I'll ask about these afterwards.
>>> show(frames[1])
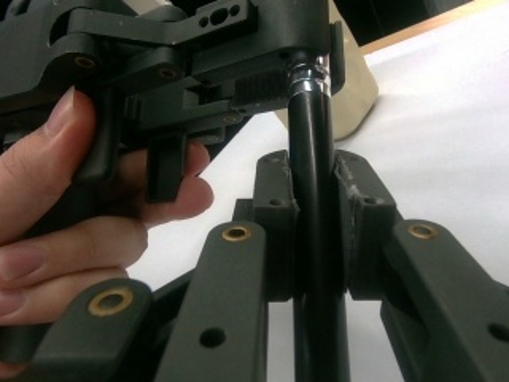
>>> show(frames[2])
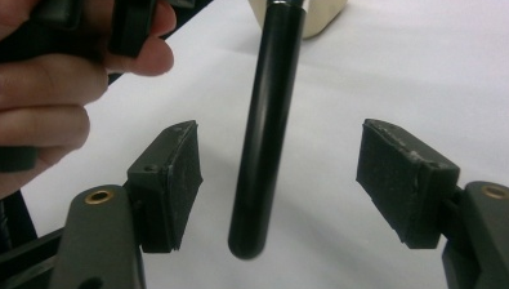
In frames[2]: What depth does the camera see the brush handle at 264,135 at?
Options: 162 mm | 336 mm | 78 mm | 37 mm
78 mm
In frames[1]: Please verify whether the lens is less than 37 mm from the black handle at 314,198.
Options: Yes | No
No
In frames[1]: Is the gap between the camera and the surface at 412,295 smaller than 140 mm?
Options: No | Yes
Yes
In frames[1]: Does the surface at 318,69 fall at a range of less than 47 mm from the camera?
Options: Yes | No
No
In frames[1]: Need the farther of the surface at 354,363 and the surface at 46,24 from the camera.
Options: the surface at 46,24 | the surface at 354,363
the surface at 354,363
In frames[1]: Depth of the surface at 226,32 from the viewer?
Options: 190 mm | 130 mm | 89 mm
89 mm
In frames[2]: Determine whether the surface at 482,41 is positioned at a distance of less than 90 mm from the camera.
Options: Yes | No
No
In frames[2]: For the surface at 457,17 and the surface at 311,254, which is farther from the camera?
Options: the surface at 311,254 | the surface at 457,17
the surface at 457,17
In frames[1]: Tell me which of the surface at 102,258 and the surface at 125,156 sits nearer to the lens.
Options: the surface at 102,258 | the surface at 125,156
the surface at 102,258
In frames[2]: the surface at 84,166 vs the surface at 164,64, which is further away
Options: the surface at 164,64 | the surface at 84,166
the surface at 84,166
